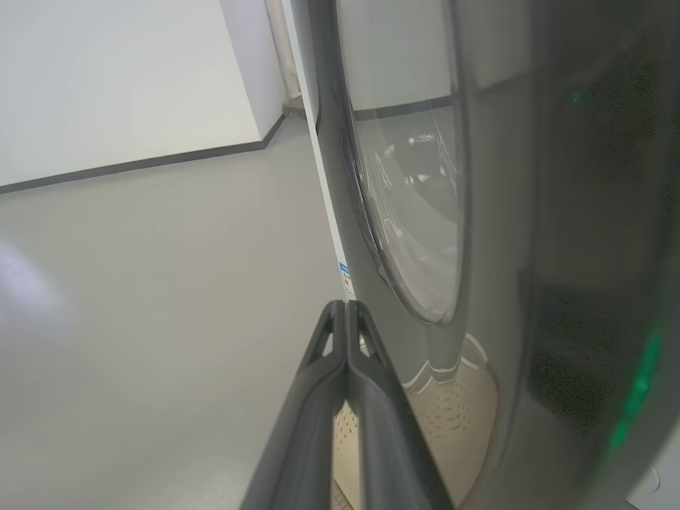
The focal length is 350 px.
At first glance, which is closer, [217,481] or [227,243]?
[217,481]

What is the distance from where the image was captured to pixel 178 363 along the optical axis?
0.763 m

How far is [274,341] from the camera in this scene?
2.506 ft

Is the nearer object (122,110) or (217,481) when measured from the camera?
(217,481)

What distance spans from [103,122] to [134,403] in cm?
133.4

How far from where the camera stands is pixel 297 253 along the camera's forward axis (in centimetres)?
102.8

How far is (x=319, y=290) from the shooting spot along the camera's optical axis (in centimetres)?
88.1

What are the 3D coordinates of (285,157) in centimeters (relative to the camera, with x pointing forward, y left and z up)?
(168.9, 26.1, 46.1)

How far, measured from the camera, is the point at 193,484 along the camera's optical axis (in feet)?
1.712

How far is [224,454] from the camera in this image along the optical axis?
558 mm

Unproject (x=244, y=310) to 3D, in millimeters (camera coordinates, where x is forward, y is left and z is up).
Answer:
(876, 245, -142)

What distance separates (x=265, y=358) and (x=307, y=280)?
10.36 inches

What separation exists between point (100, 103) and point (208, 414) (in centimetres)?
145.8

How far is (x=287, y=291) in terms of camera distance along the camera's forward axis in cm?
90.6

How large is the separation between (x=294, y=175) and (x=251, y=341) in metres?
0.903

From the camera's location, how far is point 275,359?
2.361ft

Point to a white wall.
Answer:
[95, 85]

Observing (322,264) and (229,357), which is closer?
(229,357)
